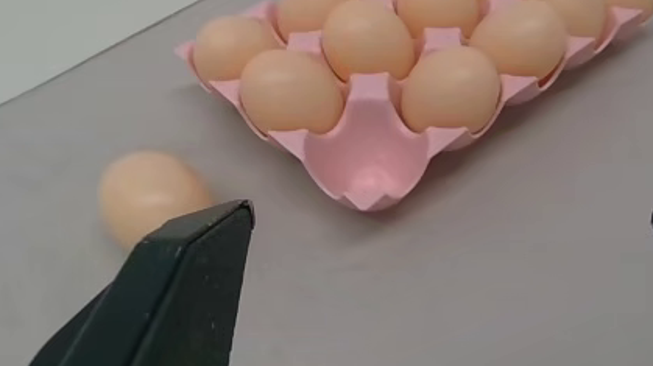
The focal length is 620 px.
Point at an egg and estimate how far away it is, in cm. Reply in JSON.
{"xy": [148, 189], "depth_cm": 22.5}
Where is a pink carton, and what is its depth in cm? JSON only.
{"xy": [370, 161], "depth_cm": 25.5}
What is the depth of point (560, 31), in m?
0.271
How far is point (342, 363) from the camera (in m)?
0.203
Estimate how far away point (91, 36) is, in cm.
32.7
